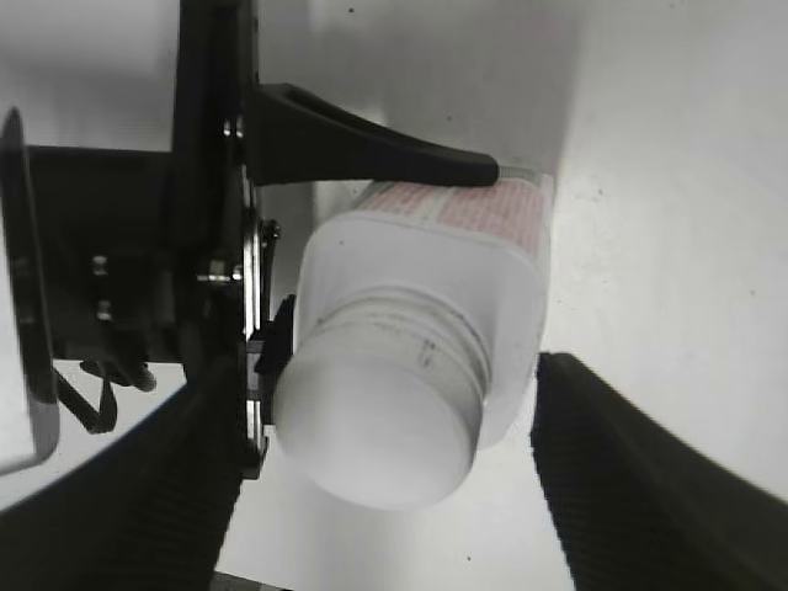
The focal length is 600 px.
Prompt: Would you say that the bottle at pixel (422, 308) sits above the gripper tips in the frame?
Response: yes

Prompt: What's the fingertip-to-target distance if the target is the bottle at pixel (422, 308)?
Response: ~21 mm

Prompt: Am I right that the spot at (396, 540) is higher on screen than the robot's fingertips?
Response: no

